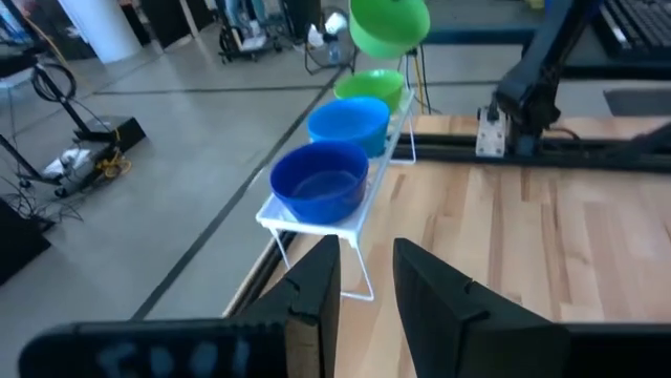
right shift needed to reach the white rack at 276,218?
No.

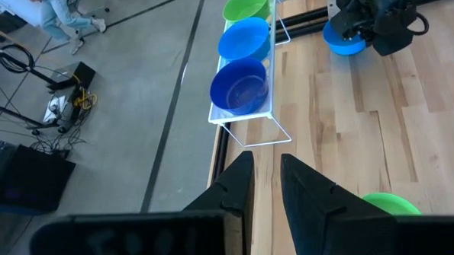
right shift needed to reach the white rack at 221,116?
No.

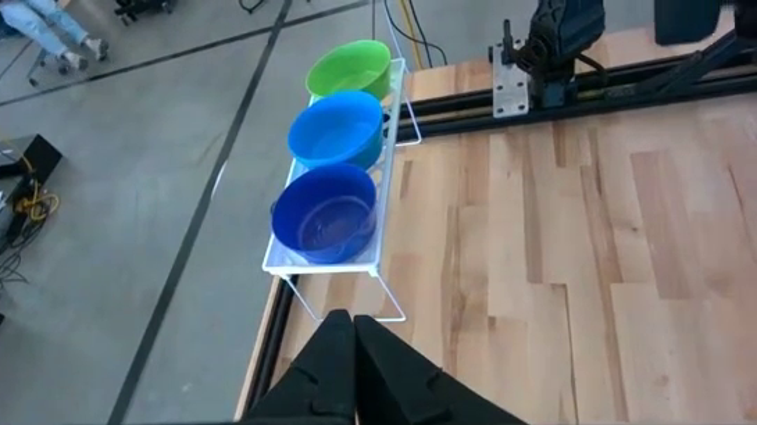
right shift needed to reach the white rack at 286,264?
No.

